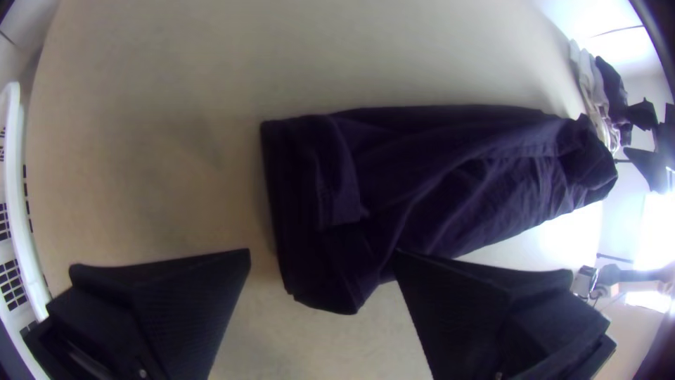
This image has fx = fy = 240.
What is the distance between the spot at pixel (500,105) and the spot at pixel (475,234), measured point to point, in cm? 14.6
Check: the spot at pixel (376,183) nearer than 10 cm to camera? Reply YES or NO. NO
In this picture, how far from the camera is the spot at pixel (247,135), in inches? 5.8
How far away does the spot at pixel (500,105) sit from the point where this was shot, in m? 0.195
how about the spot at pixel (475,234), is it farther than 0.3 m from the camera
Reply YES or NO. NO
